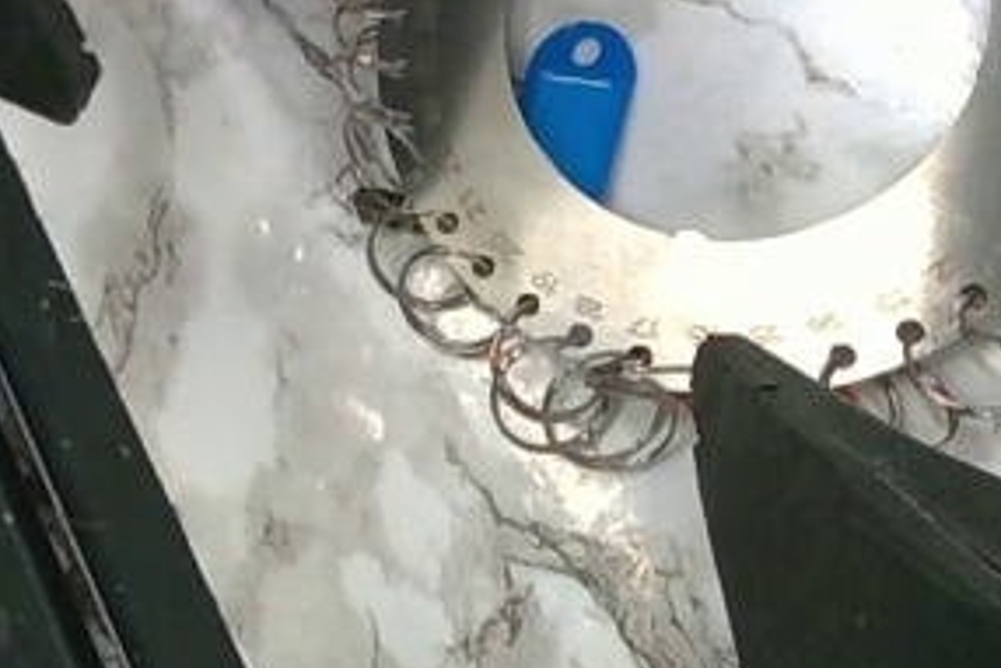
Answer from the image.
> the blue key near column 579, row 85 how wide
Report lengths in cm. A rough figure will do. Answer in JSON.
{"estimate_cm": 2}
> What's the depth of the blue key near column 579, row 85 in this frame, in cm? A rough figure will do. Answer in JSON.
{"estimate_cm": 27}
